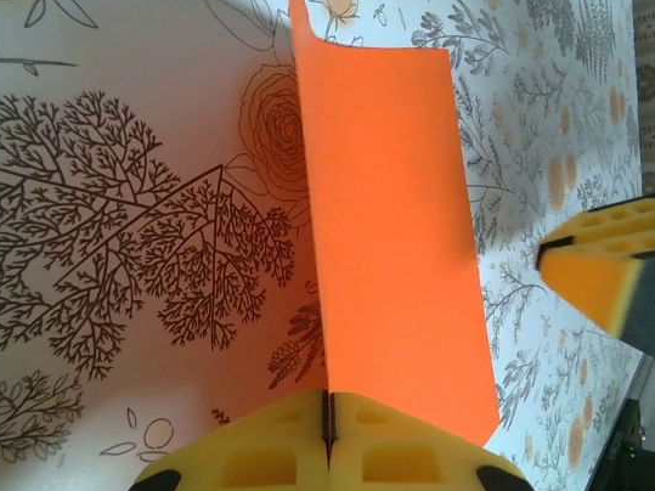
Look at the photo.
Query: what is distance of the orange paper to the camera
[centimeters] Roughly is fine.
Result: I'd estimate 18 cm.
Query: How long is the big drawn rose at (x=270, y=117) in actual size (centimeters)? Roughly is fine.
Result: That's around 4 cm.
